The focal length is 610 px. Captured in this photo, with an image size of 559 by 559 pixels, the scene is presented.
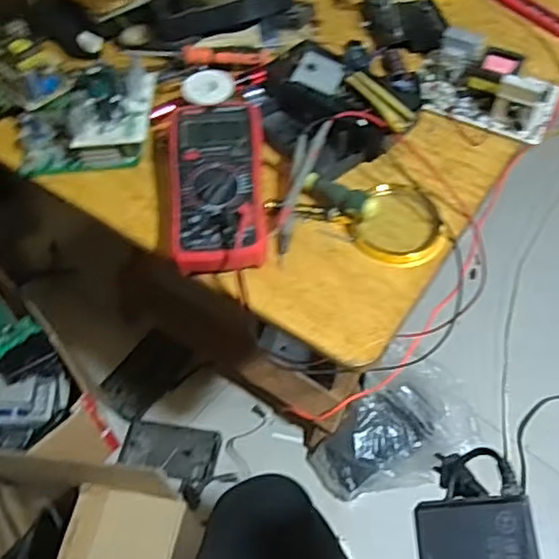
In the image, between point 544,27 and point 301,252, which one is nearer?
point 301,252

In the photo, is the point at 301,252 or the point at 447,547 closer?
the point at 447,547

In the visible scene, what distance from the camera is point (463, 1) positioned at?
0.781m

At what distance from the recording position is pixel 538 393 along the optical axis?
1.057 meters

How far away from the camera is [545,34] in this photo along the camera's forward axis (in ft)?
2.405

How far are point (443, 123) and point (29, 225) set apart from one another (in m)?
0.921

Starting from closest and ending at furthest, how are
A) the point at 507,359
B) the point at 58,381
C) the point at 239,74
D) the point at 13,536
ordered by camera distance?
the point at 239,74 < the point at 13,536 < the point at 58,381 < the point at 507,359

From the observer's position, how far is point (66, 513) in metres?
0.733

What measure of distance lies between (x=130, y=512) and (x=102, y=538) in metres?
0.036

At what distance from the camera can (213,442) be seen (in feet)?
3.413

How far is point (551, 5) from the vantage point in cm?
74.3

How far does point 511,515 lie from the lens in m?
0.350

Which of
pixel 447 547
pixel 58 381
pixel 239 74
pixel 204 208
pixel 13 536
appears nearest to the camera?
pixel 447 547

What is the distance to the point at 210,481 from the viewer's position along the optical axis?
1.006m

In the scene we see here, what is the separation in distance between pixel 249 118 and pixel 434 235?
0.222 meters

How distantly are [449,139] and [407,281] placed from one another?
198 mm

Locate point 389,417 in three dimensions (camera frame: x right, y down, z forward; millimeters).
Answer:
(173, 215, 960)

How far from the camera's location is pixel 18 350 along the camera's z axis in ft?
3.168

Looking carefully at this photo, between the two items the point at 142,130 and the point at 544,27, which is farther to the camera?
the point at 544,27

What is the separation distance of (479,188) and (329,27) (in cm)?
31.3

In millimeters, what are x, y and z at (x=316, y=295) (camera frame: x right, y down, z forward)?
(35, 14, 564)

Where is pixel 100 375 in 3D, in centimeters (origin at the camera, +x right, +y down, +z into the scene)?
(-30.8, 16.6, 111.1)

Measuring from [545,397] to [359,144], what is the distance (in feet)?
2.196
